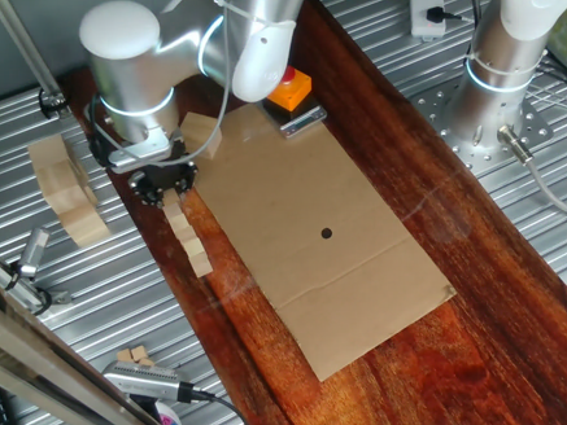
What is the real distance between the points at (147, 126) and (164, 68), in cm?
10.4
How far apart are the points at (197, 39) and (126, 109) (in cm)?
14.0
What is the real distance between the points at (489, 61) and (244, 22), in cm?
46.4
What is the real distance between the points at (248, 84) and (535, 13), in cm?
45.9
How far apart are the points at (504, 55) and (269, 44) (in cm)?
43.5
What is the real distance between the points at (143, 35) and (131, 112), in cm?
13.2
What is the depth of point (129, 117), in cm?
84.6
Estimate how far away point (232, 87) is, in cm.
80.4
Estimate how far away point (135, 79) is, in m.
0.771
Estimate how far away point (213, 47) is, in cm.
79.0
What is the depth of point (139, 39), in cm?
72.3
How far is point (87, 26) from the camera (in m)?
0.702
